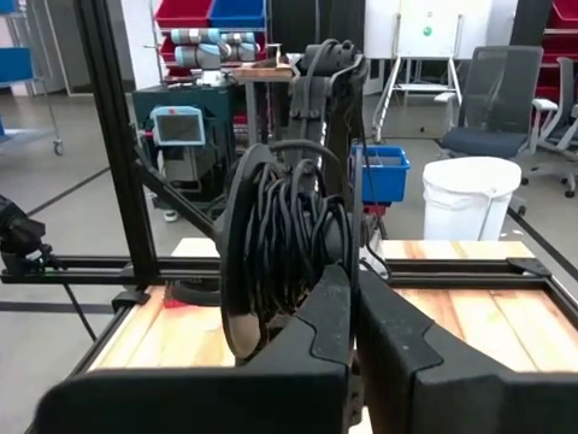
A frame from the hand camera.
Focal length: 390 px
Tell me the distance from the viewpoint to the dark spool seen at (278, 246). (Unit: centimetres) No need to be exact. Answer: around 13 centimetres
Please tell me the depth of the spot at (178, 147) as seen from the camera. (Unit: centimetres) No need to be exact. Answer: around 260 centimetres
What depth would a depth sensor at the camera report for the spot at (264, 218), in centimetres? No need to be exact. Answer: around 13 centimetres
closer one? the spot at (530, 270) / the spot at (418, 205) Answer: the spot at (530, 270)
between the spot at (393, 315) and the spot at (64, 156) which is further from camera Answer: the spot at (64, 156)
Looking at this photo, what's the depth of the spot at (478, 212), in centimetres? No need to be exact. Answer: around 168 centimetres
how far apart the dark spool seen at (278, 246) and the spot at (478, 212)
(Unit: centimetres) No need to be exact. Answer: around 178 centimetres
